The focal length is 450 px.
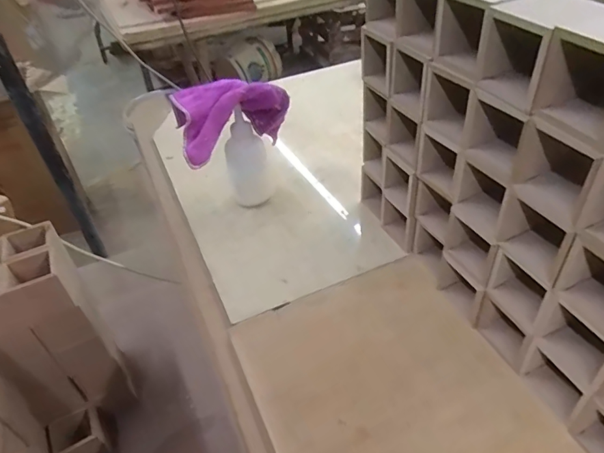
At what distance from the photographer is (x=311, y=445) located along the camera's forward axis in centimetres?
39.6

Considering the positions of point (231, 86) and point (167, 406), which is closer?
point (231, 86)

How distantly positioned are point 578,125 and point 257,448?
36.8 centimetres

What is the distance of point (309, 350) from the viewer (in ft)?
1.534

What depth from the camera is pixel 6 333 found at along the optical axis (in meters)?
0.556

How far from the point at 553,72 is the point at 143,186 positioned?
164.4cm

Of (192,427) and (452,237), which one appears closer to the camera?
(452,237)

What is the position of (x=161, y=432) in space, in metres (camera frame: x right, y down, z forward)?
(-0.218, 0.321, 0.696)

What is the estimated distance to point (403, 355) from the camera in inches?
17.90

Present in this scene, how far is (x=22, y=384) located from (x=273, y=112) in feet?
1.629

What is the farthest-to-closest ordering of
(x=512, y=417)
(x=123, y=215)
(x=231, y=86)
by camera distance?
(x=123, y=215) > (x=231, y=86) > (x=512, y=417)

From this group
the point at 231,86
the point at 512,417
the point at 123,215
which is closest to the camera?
the point at 512,417

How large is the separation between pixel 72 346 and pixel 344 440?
40.9 centimetres

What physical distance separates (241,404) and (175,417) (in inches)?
13.14

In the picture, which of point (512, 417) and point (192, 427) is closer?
point (512, 417)

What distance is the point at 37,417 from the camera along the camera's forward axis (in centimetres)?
62.8

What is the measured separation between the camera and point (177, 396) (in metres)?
0.729

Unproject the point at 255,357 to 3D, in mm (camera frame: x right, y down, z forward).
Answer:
(-48, 137, 469)

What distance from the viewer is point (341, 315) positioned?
1.633 feet

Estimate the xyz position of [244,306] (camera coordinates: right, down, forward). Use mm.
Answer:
(-66, 92, 516)

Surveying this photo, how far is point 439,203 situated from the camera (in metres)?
0.500

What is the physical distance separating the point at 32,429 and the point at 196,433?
0.737 feet

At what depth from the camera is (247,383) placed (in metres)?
0.450
